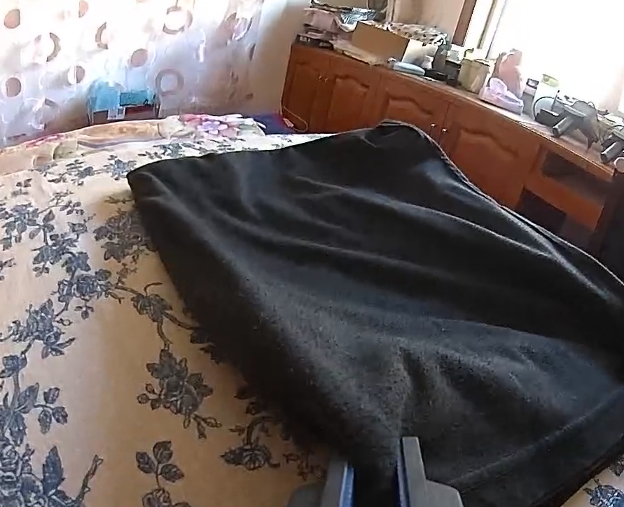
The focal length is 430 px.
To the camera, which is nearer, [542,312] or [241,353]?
[241,353]

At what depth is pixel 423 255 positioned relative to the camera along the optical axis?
24.8cm

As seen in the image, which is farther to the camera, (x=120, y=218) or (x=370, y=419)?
(x=120, y=218)

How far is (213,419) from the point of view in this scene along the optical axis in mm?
160

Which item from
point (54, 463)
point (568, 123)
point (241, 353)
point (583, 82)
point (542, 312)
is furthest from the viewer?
point (583, 82)

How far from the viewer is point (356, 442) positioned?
12.1cm

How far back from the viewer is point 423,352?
0.170 metres

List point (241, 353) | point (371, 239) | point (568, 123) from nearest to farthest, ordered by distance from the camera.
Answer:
point (241, 353)
point (371, 239)
point (568, 123)

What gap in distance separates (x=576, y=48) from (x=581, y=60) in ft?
0.198

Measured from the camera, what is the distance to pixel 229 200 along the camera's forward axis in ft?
0.944

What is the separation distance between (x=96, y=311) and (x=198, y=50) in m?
2.026

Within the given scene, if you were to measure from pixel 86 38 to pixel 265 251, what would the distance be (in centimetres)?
194.9

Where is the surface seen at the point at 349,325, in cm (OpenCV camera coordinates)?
(1.7, 3.2, 18.9)

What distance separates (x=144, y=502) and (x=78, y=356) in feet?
0.267

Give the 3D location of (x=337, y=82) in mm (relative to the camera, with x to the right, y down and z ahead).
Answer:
(92, -806, 1910)

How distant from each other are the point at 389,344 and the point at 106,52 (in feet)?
6.740

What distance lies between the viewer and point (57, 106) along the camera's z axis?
1.658 meters

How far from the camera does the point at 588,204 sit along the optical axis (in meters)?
1.040

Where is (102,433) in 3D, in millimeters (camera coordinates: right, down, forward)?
(-86, 65, 145)

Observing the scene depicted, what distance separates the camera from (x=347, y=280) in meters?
0.230

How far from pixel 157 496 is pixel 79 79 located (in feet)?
6.767

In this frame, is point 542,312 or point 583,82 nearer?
point 542,312

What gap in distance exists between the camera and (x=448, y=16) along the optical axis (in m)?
1.781
